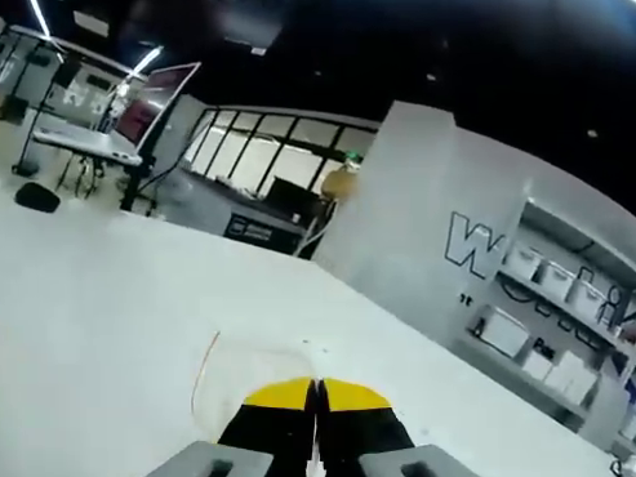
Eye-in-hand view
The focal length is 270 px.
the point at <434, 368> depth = 1.9ft
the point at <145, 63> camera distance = 11.8ft
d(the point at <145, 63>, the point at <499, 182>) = 19.8ft
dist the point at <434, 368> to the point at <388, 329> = 0.6ft
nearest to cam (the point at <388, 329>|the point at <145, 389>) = The point at <145, 389>
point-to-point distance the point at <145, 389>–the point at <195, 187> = 8.4ft
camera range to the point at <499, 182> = 7.9ft
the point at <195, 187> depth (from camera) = 7.9ft
